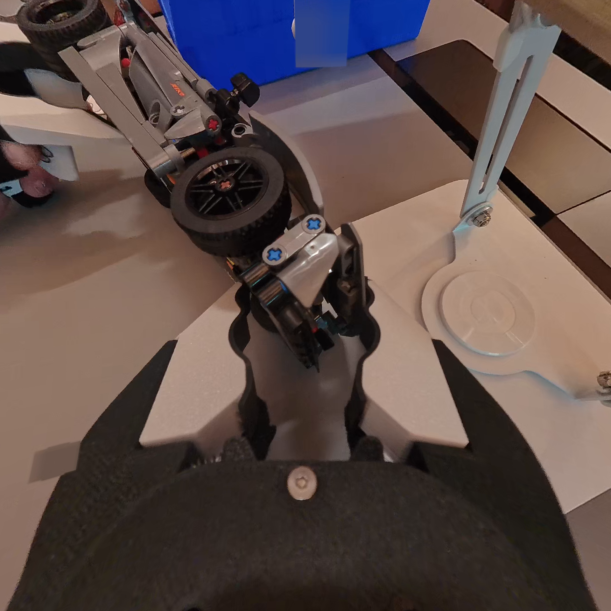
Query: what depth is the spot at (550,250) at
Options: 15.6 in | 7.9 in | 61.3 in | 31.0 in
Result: 7.9 in
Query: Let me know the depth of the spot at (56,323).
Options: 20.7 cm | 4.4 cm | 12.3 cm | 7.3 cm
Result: 20.7 cm
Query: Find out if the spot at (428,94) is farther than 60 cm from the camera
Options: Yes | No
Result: No
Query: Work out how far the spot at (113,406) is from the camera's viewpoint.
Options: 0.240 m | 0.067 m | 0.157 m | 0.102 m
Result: 0.067 m
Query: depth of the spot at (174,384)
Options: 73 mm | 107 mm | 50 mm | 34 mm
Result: 73 mm
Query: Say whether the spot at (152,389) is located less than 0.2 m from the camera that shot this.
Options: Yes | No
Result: Yes
